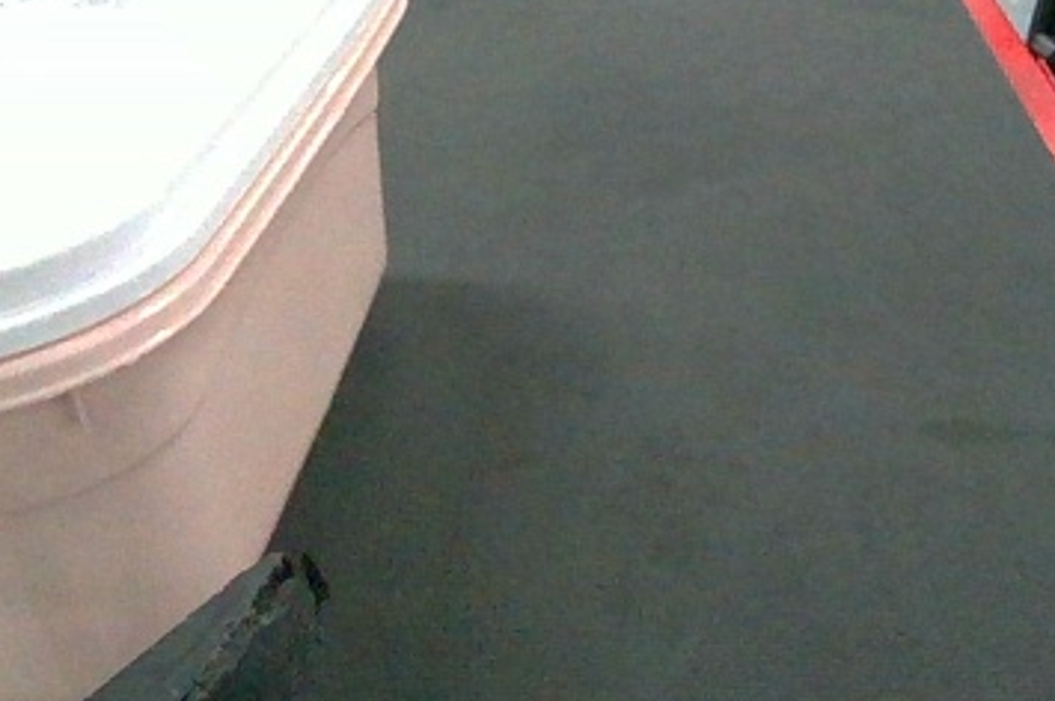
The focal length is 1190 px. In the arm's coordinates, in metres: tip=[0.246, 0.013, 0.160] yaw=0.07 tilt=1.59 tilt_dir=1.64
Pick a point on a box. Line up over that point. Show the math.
Box: pixel (43, 444)
Going straight down, the gripper lands: below the picture
Offset right in the picture ≈ -0.159 m
Offset up in the picture ≈ 0.146 m
Picture right, in the arm's axes = (cos(yaw), sin(yaw)) = (cos(0.07), sin(0.07)) = (0.998, 0.070)
Picture up, in the arm's axes = (-sin(yaw), cos(yaw)) = (-0.070, 0.998)
Move = offset right × picture right + offset up × picture up = -0.159 × (0.998, 0.070) + 0.146 × (-0.070, 0.998) = (-0.169, 0.135) m
Target = tip + move = (0.246, 0.013) + (-0.169, 0.135) = (0.077, 0.148) m
Distance to move = √((-0.169)² + 0.135²) = 0.216 m
Lined up to begin with (within 0.02 m)? 0.216 ≥ 0.02, so no
